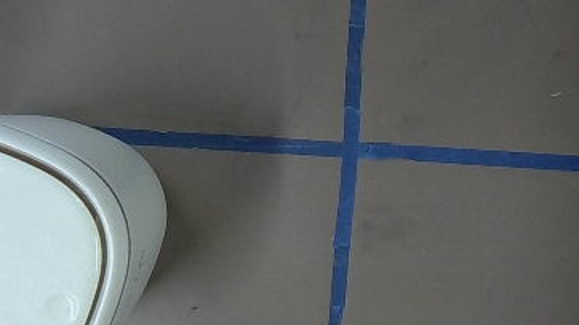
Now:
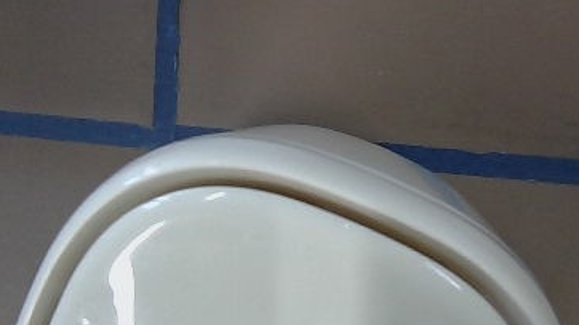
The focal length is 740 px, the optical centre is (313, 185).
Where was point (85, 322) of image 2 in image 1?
out of view
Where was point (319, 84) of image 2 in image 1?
[62, 91]
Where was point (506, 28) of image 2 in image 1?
[173, 55]
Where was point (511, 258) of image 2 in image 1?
[85, 170]
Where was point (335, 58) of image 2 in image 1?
[71, 75]
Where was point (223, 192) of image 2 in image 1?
out of view
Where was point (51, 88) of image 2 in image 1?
out of view
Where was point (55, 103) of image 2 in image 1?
out of view
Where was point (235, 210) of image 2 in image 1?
out of view
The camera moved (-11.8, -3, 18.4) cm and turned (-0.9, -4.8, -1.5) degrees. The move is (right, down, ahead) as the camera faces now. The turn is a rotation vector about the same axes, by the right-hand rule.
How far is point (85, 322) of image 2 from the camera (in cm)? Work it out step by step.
In image 1: out of view, so can't triangulate
Depth ≈ 16.8 cm
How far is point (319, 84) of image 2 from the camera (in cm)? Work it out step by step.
In image 1: (62, 91)
Lens distortion: small
With the camera's turn undone = (62, 91) rotated by (0.9, 4.8, 1.5) degrees = (132, 76)
Parallax in x = 132 - 319 = -187 px
Pixels from centre = 132 - 313 = -181 px
Depth = (focal length · move right - pixels from centre · move ahead) / parallax = (740 · (-11.8) - (-181) · 18.4) / (-187) = (-8732 - (-3330.4)) / (-187) = -5401.6 / (-187) = 28.9 cm
